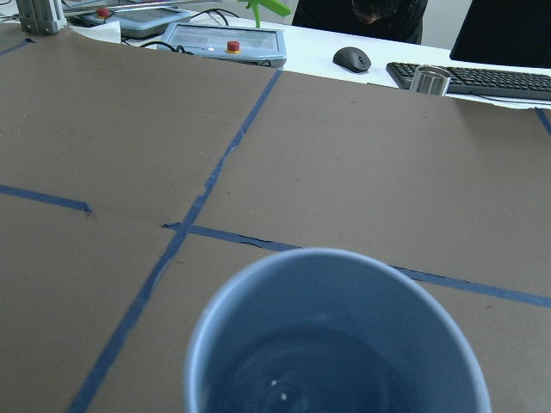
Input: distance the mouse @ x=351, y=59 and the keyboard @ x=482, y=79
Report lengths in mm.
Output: around 313 millimetres
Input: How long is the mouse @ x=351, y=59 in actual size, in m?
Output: around 0.094 metres
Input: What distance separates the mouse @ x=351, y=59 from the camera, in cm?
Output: around 96.4 centimetres
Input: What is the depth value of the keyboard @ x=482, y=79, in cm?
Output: around 94.5 centimetres
